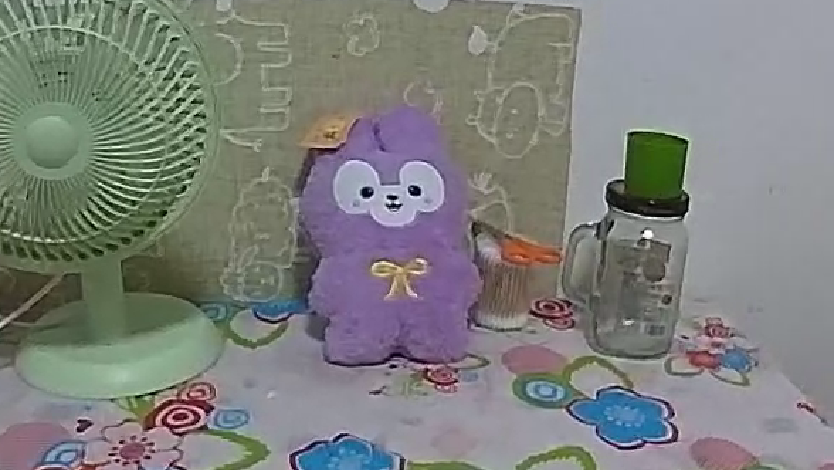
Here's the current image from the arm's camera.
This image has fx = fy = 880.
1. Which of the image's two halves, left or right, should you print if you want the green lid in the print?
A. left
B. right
B
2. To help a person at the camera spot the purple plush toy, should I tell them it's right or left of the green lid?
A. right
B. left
B
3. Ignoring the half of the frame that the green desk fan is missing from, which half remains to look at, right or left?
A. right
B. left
B
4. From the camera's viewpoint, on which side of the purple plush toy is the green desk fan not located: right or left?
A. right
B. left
A
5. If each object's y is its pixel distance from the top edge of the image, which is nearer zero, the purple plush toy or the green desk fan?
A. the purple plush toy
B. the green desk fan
B
